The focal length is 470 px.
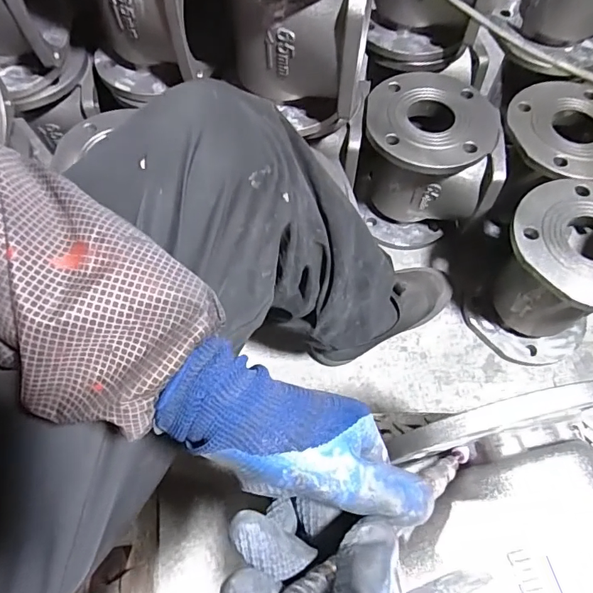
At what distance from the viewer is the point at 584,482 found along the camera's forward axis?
0.284m

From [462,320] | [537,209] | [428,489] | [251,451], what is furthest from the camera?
[462,320]

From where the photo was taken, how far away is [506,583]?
26.1cm

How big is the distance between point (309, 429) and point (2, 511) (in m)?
0.187

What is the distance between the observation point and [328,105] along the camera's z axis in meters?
0.599

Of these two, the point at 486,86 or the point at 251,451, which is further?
the point at 486,86

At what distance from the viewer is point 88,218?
24.3 cm

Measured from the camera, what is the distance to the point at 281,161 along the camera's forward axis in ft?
1.032

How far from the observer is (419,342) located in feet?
2.294

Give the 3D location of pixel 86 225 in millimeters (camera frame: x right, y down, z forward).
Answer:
(-108, -37, 241)

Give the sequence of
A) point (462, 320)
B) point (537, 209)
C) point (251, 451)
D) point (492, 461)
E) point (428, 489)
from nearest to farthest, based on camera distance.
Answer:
point (251, 451)
point (428, 489)
point (492, 461)
point (537, 209)
point (462, 320)

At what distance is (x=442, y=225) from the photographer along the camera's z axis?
0.767 meters

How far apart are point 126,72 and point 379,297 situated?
473 mm

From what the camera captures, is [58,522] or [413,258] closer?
[58,522]

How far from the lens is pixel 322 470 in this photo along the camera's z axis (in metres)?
0.224

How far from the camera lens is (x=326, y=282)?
18.34 inches

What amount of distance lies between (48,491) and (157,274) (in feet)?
0.509

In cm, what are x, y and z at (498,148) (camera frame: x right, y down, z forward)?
(26.8, -19.6, 62.0)

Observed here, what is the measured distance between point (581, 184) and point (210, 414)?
56.5cm

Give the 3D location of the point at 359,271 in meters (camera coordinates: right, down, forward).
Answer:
(0.066, -0.027, 0.494)

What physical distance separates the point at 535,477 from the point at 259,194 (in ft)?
0.816

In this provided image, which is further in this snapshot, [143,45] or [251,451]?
[143,45]

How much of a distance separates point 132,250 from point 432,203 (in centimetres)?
55.6
